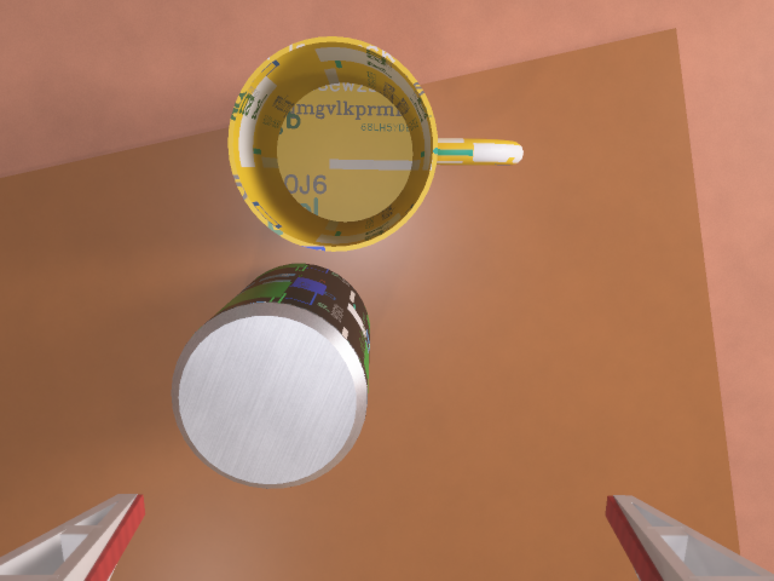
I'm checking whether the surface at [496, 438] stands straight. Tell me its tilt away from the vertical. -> About 90 deg
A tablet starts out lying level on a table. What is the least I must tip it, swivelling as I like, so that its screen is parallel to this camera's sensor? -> About 11 deg
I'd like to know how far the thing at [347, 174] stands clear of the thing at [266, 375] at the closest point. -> About 0.02 m
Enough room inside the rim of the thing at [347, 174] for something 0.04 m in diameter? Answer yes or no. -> Yes
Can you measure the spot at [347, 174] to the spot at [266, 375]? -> About 0.13 m
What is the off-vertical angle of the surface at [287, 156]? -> About 90 deg
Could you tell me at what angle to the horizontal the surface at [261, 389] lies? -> About 0 deg
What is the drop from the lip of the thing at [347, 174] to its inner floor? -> About 0.09 m
